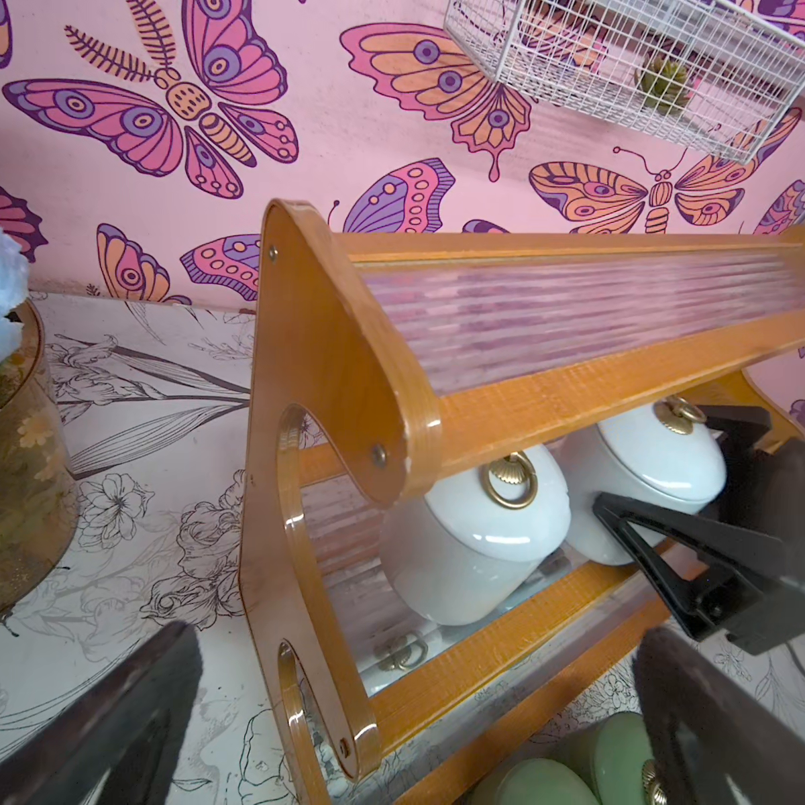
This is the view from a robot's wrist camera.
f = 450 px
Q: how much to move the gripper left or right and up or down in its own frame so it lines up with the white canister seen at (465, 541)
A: The alignment correction needed for the white canister seen at (465, 541) in the gripper's frame is 0.02 meters right and 0.04 meters down.
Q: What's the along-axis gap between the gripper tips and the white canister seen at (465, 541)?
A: In the gripper's forward direction, the gap from the tips to the white canister seen at (465, 541) measures 0.07 meters.
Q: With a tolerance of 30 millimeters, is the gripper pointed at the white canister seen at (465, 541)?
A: nope
